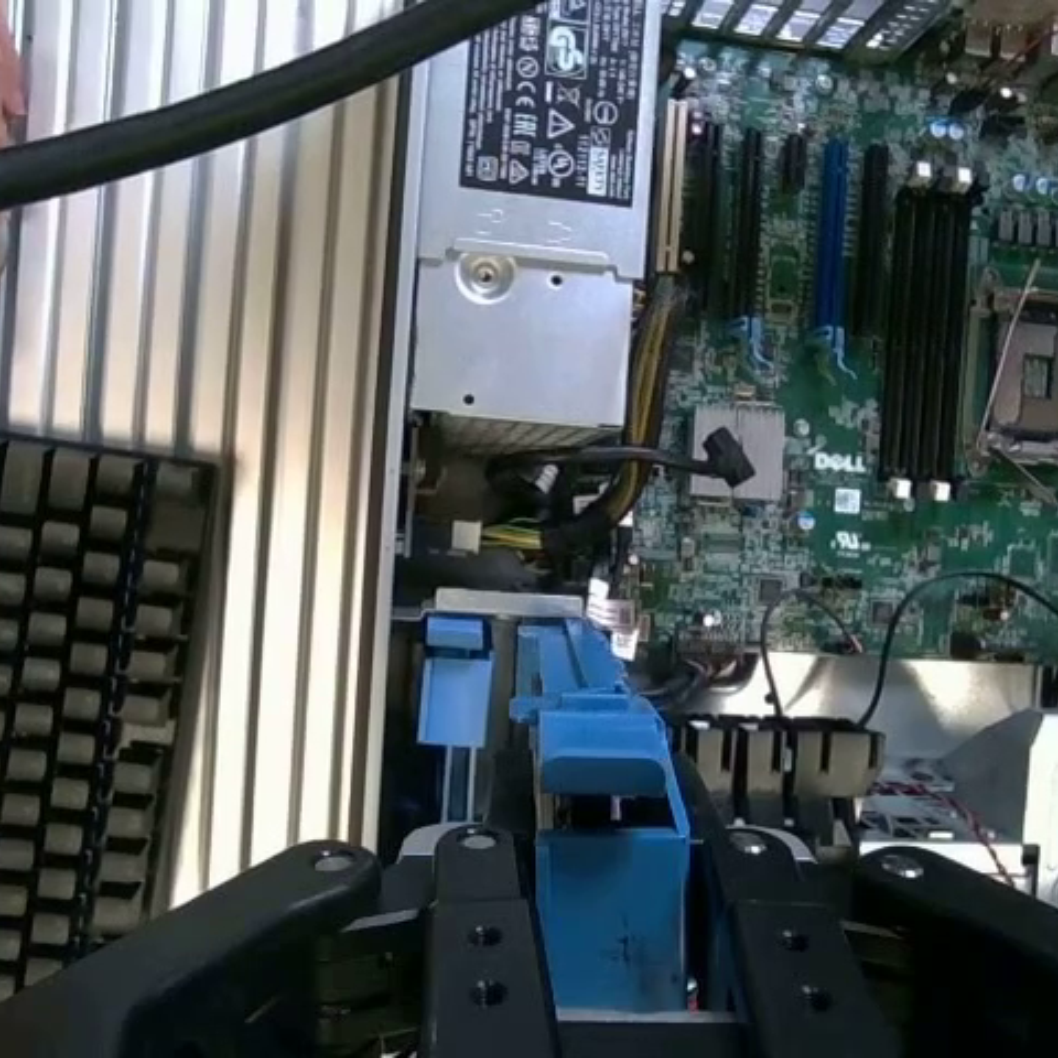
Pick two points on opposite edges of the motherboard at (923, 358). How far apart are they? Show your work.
True span ≈ 25.5 cm
Endpoints: (903, 595), (948, 73)
Span in the image = sqrt((948 - 903)^2 + (595 - 73)^2) = 524 px
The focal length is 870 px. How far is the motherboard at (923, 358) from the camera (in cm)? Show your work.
Distance from the camera = focal length * true span / span in the image = 870 * 25.5 / 524 = 42.3 cm
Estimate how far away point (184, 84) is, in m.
0.397
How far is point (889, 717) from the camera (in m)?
0.439
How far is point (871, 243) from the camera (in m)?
0.414
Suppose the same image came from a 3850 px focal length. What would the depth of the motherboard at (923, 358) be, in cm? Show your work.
Distance from the camera = focal length * true span / span in the image = 3850 * 25.5 / 524 = 187.4 cm
